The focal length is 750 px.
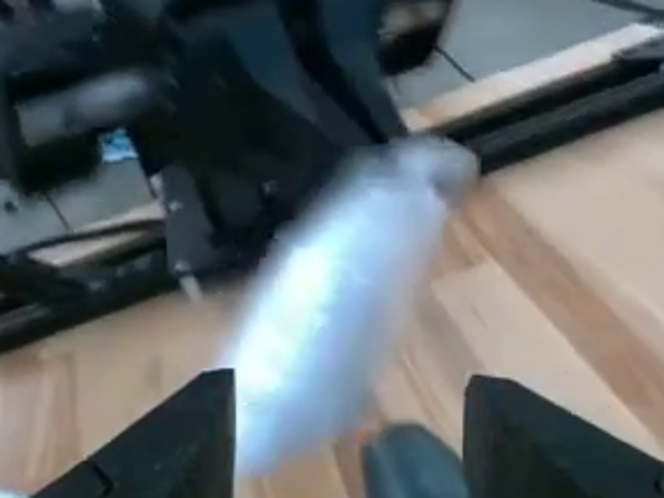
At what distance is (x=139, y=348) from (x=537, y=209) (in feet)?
0.920

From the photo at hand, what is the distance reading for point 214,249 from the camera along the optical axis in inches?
21.14

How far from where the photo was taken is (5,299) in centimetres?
56.8

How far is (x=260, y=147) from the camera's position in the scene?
0.238 m

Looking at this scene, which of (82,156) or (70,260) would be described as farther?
(70,260)

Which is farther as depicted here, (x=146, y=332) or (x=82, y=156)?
(x=146, y=332)

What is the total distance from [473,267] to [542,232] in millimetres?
51

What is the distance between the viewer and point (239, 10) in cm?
22.5

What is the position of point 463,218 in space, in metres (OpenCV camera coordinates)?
(0.089, -0.020, 0.522)

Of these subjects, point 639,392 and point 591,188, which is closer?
point 639,392

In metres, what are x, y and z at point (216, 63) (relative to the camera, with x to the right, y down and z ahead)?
(-0.035, -0.055, 0.224)

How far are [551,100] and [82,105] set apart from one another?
46.2cm

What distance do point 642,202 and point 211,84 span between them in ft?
1.109

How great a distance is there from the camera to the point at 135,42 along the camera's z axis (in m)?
0.238

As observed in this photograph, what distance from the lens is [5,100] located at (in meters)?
0.204

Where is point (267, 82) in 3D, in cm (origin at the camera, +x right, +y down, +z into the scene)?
(-1.9, -4.9, 22.2)

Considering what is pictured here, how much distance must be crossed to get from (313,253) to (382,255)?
0.017 meters

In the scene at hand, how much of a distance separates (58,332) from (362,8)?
0.391 m

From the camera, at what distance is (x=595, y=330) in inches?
15.52

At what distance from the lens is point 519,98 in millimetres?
619

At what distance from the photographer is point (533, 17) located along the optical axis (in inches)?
137.18

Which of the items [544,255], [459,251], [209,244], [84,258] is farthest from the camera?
[84,258]

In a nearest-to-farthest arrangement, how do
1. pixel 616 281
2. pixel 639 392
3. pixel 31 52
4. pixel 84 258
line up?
pixel 31 52 → pixel 639 392 → pixel 616 281 → pixel 84 258
